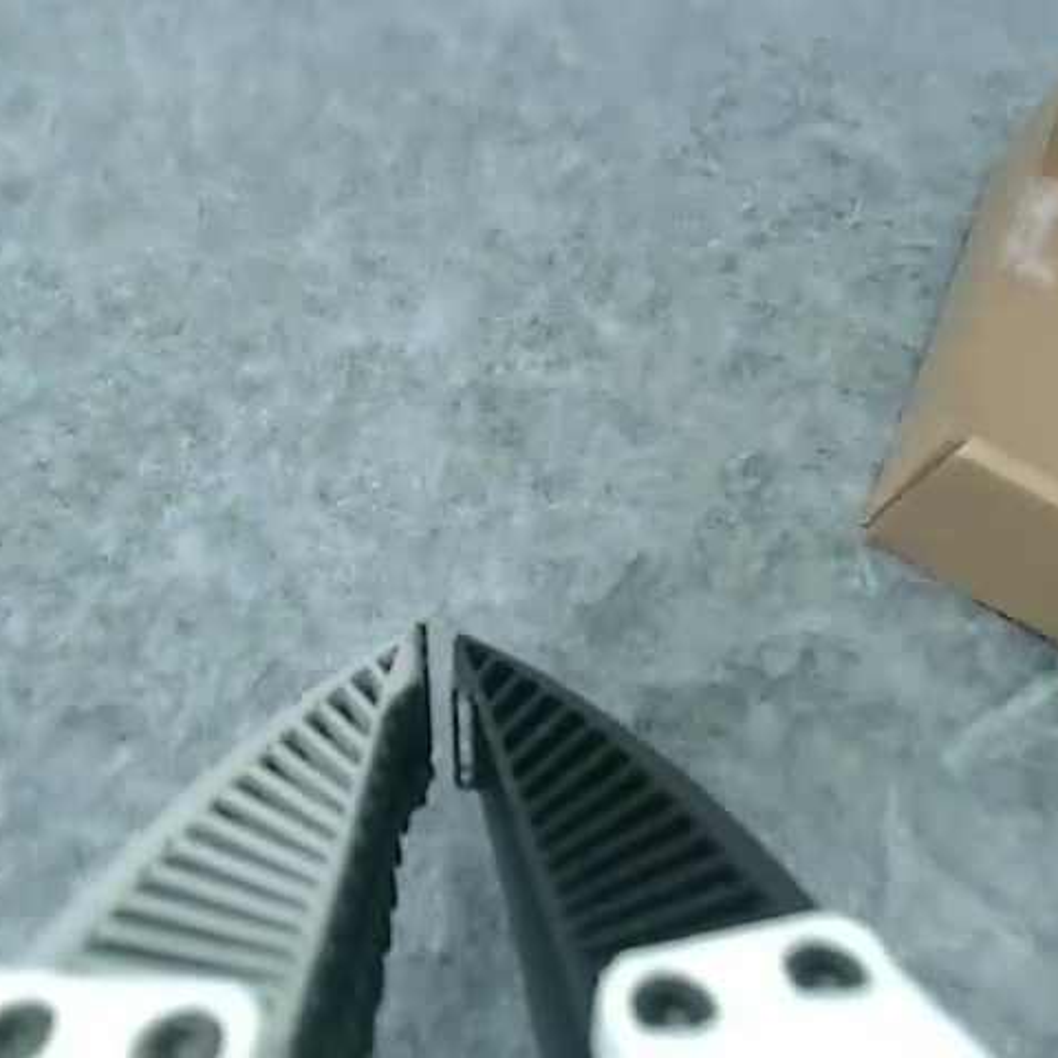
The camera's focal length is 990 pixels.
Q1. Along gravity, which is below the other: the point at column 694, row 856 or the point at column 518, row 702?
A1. The point at column 518, row 702 is lower.

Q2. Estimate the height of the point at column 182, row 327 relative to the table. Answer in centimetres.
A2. Its height is 0.0 centimetres.

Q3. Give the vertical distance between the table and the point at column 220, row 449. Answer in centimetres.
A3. It's 0.0 centimetres up.

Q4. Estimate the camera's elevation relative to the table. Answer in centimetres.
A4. It's 17.9 centimetres up.

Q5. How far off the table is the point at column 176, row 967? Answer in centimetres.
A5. It's 9.2 centimetres up.

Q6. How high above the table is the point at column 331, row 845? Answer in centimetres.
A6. Its height is 8.6 centimetres.

